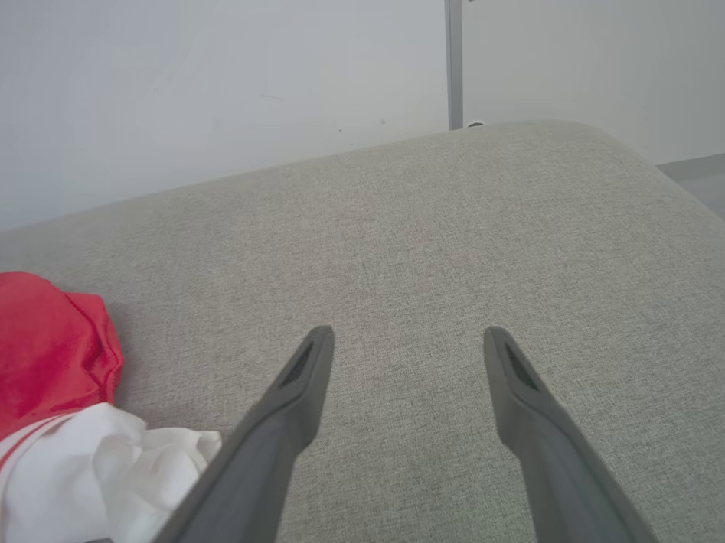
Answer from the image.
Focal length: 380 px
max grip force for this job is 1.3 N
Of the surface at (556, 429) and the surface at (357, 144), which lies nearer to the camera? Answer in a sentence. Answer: Of the surface at (556, 429) and the surface at (357, 144), the lower depth value goes to the surface at (556, 429).
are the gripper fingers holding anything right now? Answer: no, they're empty
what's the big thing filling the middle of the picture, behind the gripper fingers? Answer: it's a grey surface covered in woven-looking fabric.
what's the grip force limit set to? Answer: 1.3 N
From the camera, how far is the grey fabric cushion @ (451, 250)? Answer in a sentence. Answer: The distance from the camera to the grey fabric cushion @ (451, 250) is 25.7 cm.
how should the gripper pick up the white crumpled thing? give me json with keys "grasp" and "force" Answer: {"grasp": "pinch a raised fold", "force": "gentle"}
